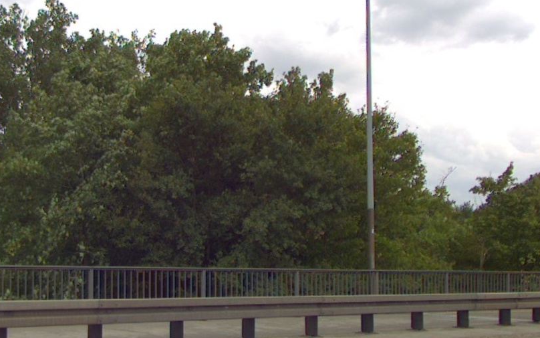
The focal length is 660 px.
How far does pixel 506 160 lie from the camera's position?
30.2 meters

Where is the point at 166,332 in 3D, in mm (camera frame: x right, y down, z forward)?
(-1412, 2180, 8940)

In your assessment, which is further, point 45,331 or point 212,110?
point 212,110

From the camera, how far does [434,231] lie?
27933 mm

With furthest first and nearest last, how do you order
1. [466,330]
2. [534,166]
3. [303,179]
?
[534,166], [303,179], [466,330]

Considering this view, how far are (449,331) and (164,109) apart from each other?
9.26 meters

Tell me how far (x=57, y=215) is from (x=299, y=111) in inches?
263

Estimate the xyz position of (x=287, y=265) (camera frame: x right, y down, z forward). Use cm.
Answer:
(34, 197, 1433)

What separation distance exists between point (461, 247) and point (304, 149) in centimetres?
1367

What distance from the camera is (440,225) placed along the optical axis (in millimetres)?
28526

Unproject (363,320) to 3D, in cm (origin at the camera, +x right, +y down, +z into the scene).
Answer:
(156, 250, 1170)

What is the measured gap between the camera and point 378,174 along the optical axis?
1888 centimetres

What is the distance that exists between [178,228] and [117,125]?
205 inches

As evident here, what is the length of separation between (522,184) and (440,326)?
19043 mm

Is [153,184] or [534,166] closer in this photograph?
[153,184]

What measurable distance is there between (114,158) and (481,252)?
17.5 metres

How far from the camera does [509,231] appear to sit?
30.5 m

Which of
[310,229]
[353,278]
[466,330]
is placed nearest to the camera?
[466,330]

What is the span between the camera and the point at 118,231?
55.2 ft

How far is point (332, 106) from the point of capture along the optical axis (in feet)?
62.4

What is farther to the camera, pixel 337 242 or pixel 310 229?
pixel 337 242

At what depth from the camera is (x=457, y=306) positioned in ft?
44.3

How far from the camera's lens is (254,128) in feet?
56.6
